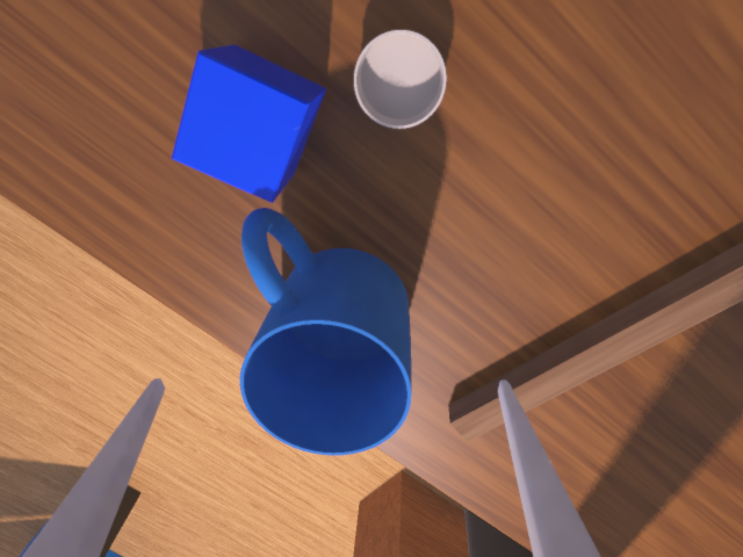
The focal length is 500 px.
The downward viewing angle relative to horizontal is 62°.
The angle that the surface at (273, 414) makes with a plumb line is 0°.
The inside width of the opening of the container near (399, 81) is 3.4 cm.
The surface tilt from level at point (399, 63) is 0°.
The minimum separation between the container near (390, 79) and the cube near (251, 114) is 1.4 cm.
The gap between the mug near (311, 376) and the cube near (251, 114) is 0.7 cm.
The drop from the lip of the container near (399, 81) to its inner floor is 1.2 cm.
